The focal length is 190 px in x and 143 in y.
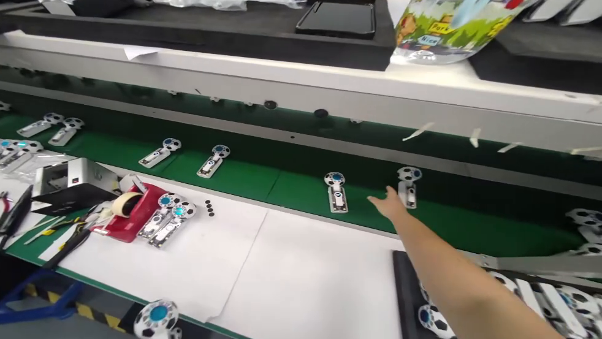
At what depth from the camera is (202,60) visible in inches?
7.37

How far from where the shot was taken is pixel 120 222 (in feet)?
1.474

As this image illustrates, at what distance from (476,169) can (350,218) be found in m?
0.666

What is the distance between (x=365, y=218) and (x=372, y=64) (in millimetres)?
561

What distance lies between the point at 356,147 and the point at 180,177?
27.87 inches

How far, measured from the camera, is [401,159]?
0.842 metres

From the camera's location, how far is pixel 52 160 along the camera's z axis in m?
0.572

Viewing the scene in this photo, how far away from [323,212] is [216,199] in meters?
0.345

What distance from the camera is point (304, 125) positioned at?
3.808ft

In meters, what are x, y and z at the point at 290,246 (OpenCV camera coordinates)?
(-0.032, 0.277, 0.529)

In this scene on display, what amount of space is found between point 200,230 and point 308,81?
0.562 meters

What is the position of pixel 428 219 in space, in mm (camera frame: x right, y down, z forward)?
(432, 229, 760)

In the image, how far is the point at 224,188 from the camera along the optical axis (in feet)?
2.083

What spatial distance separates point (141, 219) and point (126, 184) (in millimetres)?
219

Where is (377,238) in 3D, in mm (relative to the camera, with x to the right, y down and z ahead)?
(210, 259, 592)

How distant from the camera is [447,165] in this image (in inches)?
33.62

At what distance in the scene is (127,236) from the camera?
0.451 metres

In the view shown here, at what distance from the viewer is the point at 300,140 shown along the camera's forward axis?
0.831 metres
